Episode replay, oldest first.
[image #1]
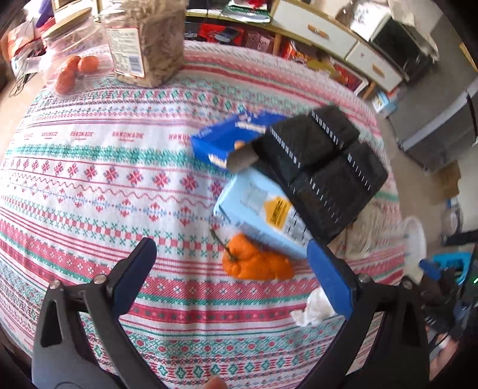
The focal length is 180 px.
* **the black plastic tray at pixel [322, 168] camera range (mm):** 128
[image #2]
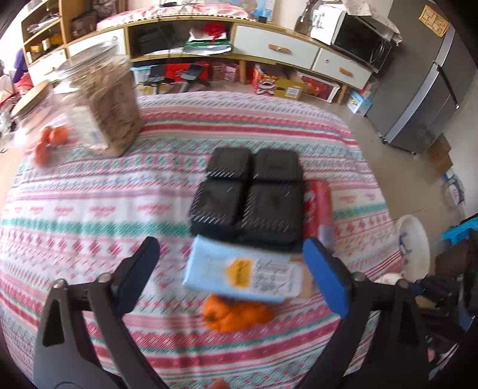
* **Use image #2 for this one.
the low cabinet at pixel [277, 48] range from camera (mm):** 719
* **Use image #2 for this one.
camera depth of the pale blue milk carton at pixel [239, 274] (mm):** 142
